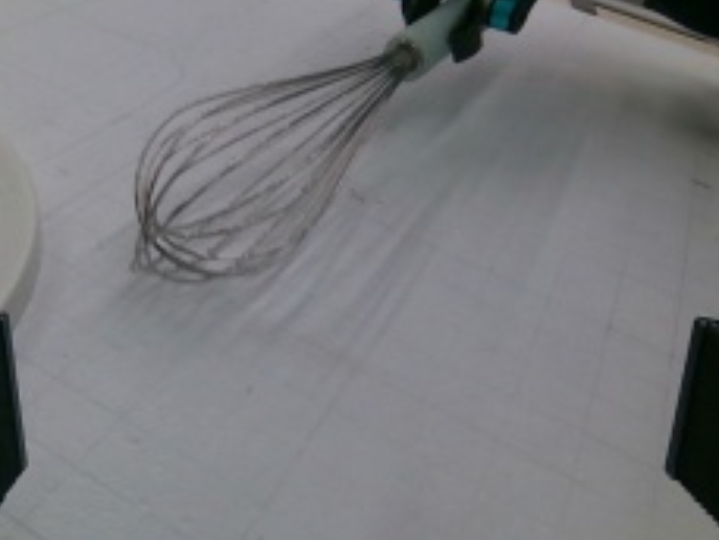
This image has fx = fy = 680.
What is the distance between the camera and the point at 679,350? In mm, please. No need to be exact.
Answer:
about 266 millimeters
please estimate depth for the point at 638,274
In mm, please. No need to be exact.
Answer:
about 300 millimeters
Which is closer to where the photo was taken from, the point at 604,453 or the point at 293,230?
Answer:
the point at 604,453
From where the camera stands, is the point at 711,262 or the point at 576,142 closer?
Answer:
the point at 711,262
